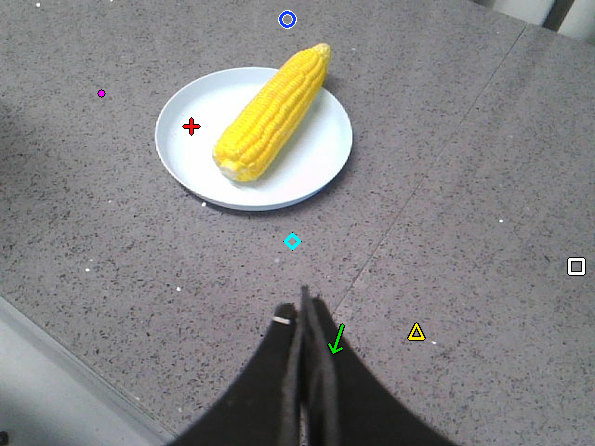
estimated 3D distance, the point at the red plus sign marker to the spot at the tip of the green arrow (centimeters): 39.9
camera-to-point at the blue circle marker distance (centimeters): 58.4
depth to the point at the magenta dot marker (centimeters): 48.1
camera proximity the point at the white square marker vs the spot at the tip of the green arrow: spot at the tip of the green arrow
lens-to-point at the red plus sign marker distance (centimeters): 45.4
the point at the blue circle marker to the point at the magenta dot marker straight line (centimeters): 24.9
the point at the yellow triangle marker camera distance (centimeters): 34.4
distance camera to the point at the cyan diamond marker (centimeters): 38.4
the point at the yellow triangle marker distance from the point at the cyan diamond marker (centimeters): 12.0
